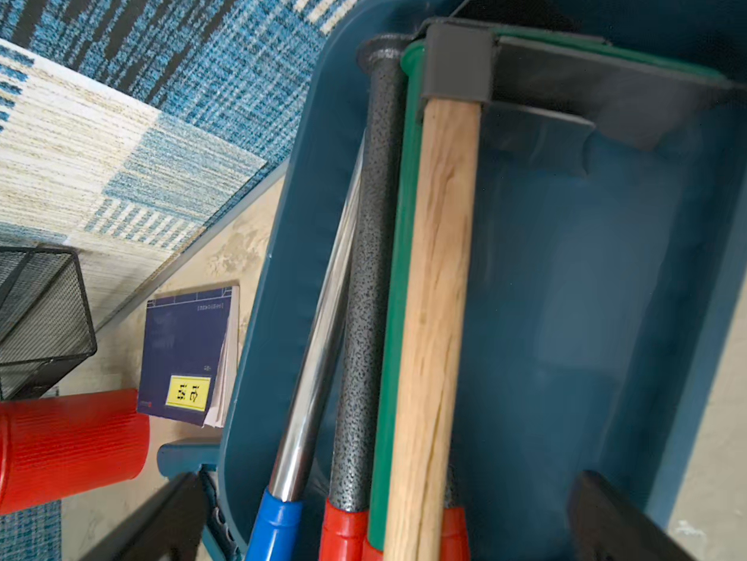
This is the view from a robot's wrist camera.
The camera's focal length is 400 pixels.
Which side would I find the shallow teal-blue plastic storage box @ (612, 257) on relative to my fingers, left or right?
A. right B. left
A
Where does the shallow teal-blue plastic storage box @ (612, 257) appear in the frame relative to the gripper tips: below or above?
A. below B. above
B
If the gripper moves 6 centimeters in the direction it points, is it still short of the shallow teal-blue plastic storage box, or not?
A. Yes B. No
A
